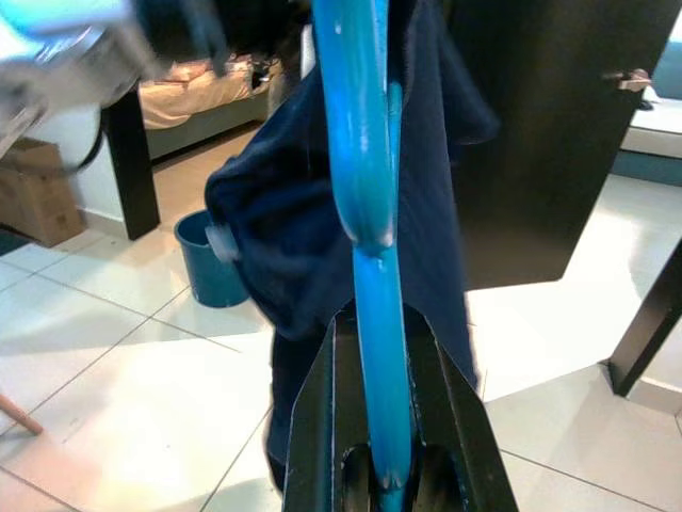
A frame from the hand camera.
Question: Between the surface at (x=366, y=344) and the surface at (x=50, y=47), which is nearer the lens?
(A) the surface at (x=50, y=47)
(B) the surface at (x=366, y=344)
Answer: (B) the surface at (x=366, y=344)

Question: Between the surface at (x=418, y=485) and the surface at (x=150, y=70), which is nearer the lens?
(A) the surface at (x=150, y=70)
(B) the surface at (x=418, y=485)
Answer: (B) the surface at (x=418, y=485)

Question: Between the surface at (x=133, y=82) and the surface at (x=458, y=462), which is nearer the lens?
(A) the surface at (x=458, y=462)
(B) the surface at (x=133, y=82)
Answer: (A) the surface at (x=458, y=462)

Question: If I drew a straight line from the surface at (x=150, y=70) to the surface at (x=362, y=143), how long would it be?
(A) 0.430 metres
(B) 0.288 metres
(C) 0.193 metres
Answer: (C) 0.193 metres

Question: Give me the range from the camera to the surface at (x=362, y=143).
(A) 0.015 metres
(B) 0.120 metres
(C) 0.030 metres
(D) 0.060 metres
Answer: (D) 0.060 metres

